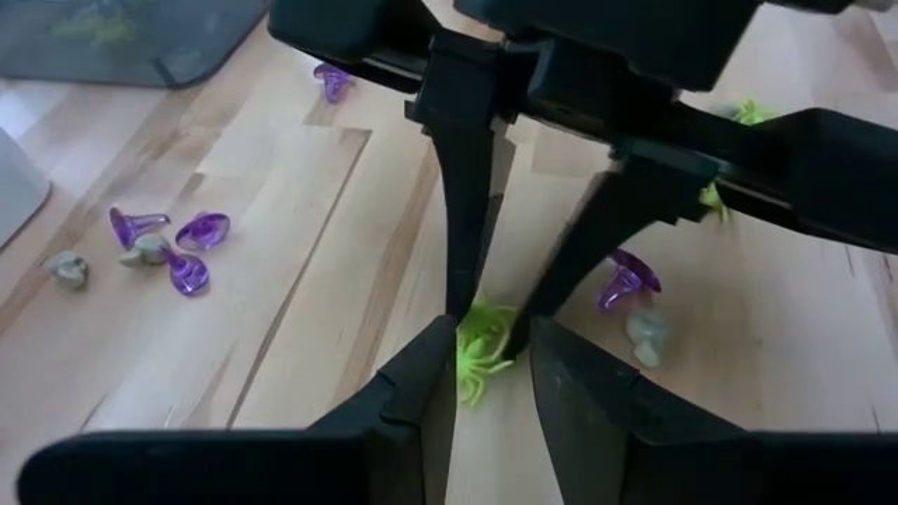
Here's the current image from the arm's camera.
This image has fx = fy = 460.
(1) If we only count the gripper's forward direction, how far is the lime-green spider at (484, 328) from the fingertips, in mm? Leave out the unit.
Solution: 51
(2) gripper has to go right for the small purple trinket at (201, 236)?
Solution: no
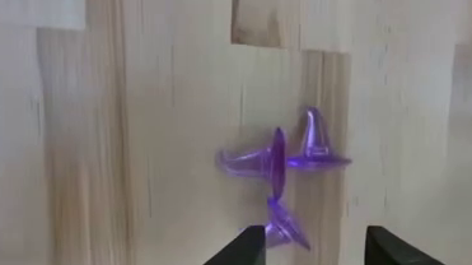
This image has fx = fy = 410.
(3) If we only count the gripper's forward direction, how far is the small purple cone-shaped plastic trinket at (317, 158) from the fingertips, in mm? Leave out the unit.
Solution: 46
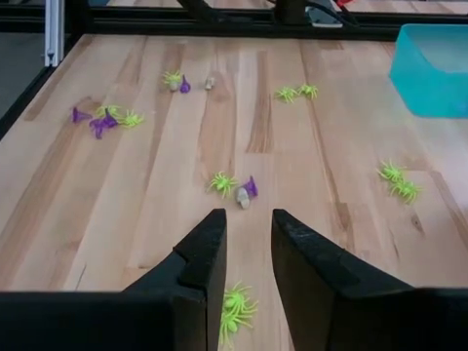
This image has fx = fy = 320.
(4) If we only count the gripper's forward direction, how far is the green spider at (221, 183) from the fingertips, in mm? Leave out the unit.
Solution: 202
